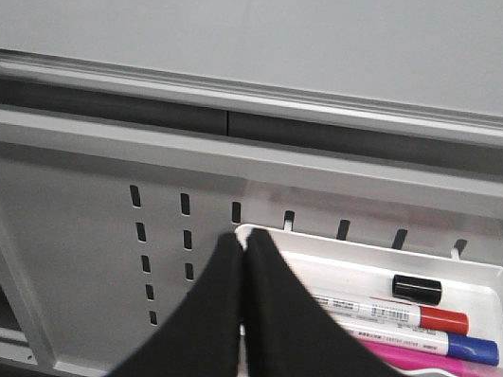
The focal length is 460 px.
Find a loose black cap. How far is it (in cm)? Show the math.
Position in the image: (416, 288)
Opposite edges: (415, 301), (418, 278)
Size in pixels = √((418 − 415)² + (301 − 278)²) = 23 px
Real size ≈ 1.7 cm
Distance from the camera = focal length × real size ÷ size in pixels = 460 × 1.7 ÷ 23 = 34.0 cm
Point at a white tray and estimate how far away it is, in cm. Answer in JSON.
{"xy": [499, 286], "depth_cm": 34.2}
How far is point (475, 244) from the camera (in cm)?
34.2
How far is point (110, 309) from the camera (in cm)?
47.8
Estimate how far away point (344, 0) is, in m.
0.240
